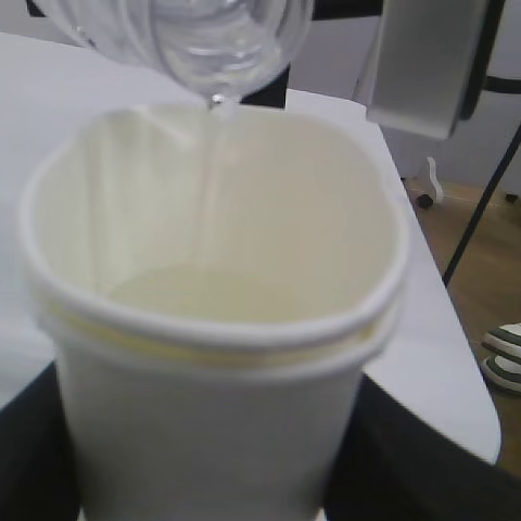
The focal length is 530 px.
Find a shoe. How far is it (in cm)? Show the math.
Position in the image: (516, 379)
Opposite edges: (506, 390), (515, 363)
Size in the image = sqrt((515 - 506)^2 + (390 - 363)^2) = 28 px
True size ≈ 6.0 cm
Distance from the camera = focal length * true size / size in the image = 530 * 6.0 / 28 = 113.6 cm
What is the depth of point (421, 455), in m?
0.07
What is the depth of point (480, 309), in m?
1.36
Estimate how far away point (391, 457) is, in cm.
7.3
